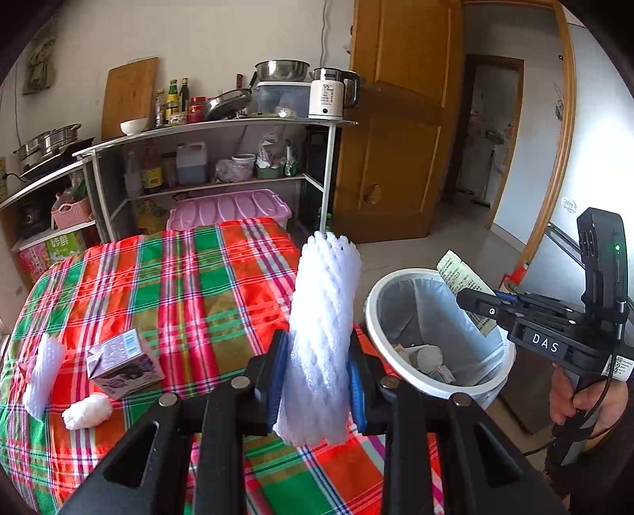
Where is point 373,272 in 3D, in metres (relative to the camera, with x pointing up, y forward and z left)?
(0.000, 1.263, -0.316)

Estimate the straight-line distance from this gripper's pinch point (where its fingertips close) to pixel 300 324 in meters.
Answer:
0.029

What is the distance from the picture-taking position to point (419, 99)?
3.310 ft

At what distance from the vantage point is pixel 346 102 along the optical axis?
838 millimetres

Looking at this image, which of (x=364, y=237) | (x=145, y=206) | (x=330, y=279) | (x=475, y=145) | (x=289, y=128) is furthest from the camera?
(x=475, y=145)

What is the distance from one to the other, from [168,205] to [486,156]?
381.5 cm

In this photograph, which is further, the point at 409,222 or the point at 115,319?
the point at 409,222

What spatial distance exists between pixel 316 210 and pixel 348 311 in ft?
4.001

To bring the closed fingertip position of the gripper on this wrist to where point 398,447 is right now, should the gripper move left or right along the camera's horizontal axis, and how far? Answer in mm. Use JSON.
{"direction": "right", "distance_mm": 21}

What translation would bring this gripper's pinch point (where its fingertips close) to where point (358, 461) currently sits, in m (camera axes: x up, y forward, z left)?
(-0.128, 0.031, -0.039)

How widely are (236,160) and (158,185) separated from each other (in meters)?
0.424

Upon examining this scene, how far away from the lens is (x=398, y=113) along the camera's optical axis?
1039mm

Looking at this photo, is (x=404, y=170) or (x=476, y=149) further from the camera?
(x=476, y=149)

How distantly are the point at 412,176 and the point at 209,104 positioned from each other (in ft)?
3.844

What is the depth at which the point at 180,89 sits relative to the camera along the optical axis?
0.834 metres

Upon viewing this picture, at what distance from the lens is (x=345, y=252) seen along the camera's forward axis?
0.438 ft

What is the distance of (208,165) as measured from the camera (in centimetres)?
106.4

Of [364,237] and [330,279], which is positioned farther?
[364,237]

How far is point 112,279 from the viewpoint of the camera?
0.308 meters

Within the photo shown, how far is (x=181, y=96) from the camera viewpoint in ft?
2.791

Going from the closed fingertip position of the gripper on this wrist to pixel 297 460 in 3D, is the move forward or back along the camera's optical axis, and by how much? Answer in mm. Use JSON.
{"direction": "forward", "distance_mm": 29}

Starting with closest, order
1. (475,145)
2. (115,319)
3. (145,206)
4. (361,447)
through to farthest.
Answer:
(361,447) → (115,319) → (145,206) → (475,145)

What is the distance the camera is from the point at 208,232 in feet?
1.406

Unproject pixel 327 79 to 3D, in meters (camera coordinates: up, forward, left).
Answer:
(0.778, 0.752, -0.056)

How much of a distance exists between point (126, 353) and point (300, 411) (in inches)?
7.11

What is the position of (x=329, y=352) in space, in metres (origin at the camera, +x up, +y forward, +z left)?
(-0.033, 0.097, -0.007)

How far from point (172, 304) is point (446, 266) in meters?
0.328
